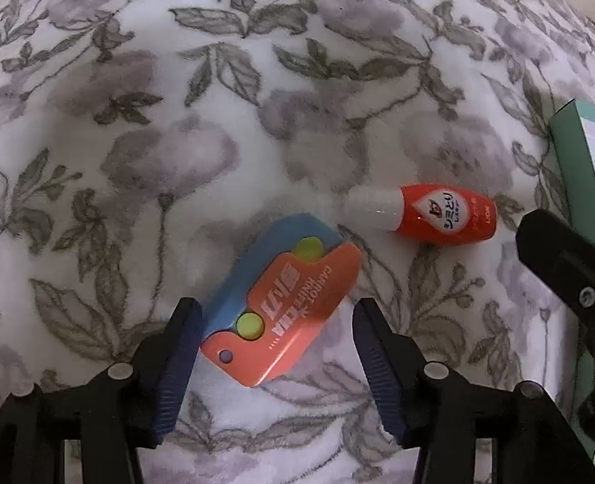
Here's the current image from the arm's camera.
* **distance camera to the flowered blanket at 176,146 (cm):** 15.5
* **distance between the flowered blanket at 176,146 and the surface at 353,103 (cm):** 9.4
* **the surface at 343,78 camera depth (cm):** 17.3
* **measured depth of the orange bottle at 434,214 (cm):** 14.2
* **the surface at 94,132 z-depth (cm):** 15.2
